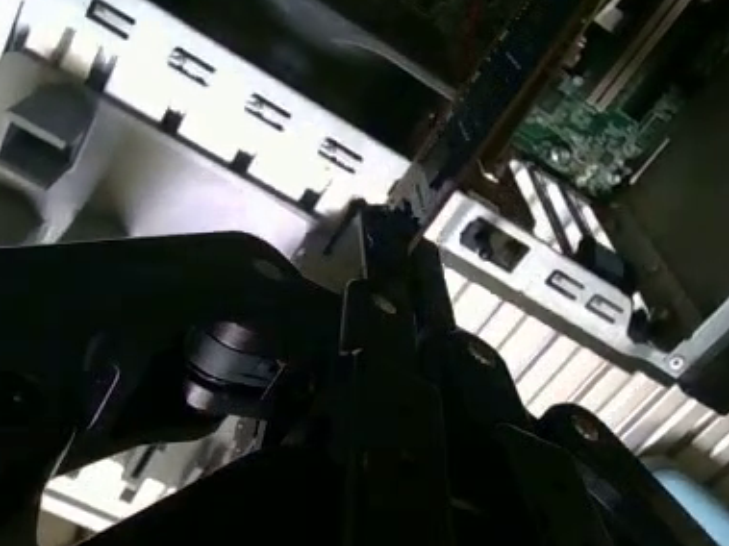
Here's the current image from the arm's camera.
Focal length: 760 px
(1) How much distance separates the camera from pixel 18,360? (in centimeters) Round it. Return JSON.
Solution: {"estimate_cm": 7}
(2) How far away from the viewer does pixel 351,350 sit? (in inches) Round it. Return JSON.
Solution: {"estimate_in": 4}
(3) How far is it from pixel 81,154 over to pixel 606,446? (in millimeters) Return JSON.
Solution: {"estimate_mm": 334}
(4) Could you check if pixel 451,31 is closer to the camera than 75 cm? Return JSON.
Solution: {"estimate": true}
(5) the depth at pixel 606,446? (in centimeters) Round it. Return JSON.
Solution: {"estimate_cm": 11}
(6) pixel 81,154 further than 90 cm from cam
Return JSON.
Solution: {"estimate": false}
